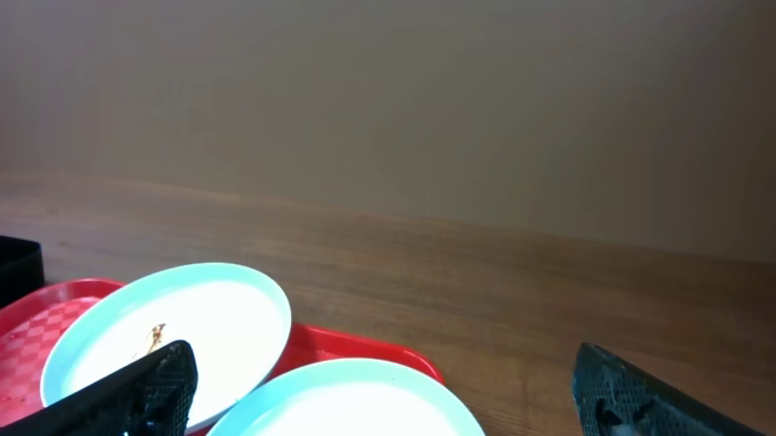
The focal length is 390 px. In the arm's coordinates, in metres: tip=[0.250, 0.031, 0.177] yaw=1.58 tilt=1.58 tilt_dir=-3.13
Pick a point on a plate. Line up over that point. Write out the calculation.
Plate: pixel (214, 304)
Going straight down, the gripper lands: below the image
Gap right in the image ≈ -0.156 m
Gap up in the image ≈ 0.234 m
Image right, in the arm's axes = (cos(yaw), sin(yaw)) = (cos(1.58), sin(1.58)) = (-0.009, 1.000)
Image up, in the arm's axes = (-sin(yaw), cos(yaw)) = (-1.000, -0.009)
Move = gap right * image right + gap up * image up = -0.156 * (-0.009, 1.000) + 0.234 * (-1.000, -0.009) = (-0.233, -0.158) m
New position = tip + move = (0.250, 0.031) + (-0.233, -0.158) = (0.017, -0.127) m
Length of the move = sqrt((-0.233)^2 + (-0.158)^2) = 0.282 m
Lined up before the move (within 0.02 m)? 0.282 >= 0.02, so no
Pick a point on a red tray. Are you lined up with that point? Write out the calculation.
Red tray: pixel (39, 316)
Going straight down, the gripper lands: below the image
Gap right in the image ≈ -0.323 m
Gap up in the image ≈ 0.226 m
Image right, in the arm's axes = (cos(yaw), sin(yaw)) = (cos(1.58), sin(1.58)) = (-0.009, 1.000)
Image up, in the arm's axes = (-sin(yaw), cos(yaw)) = (-1.000, -0.009)
Move = gap right * image right + gap up * image up = -0.323 * (-0.009, 1.000) + 0.226 * (-1.000, -0.009) = (-0.223, -0.325) m
New position = tip + move = (0.250, 0.031) + (-0.223, -0.325) = (0.027, -0.294) m
Length of the move = sqrt((-0.223)^2 + (-0.325)^2) = 0.394 m
Lined up (within 0.02 m)? 0.394 >= 0.02, so no
